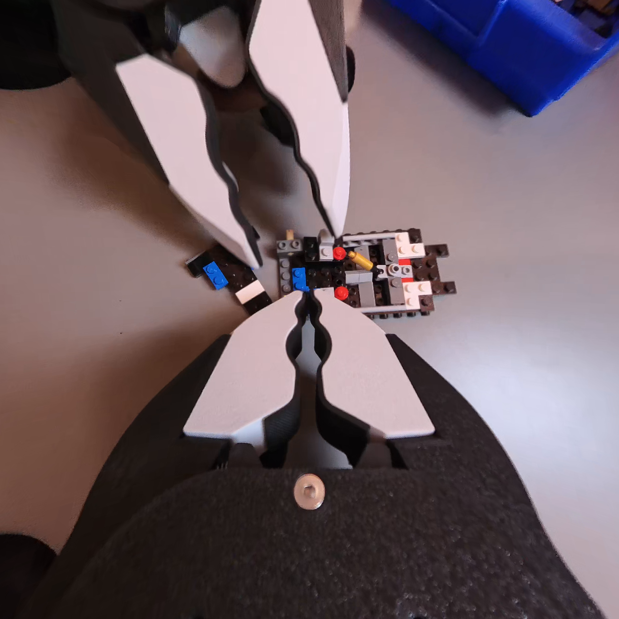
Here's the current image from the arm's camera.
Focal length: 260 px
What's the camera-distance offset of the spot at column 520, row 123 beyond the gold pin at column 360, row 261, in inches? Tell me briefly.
The spot at column 520, row 123 sits 1.6 in further back.
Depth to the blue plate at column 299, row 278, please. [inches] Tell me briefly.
About 6.2 in.
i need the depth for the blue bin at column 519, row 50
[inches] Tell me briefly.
Depth: 6.4 in.
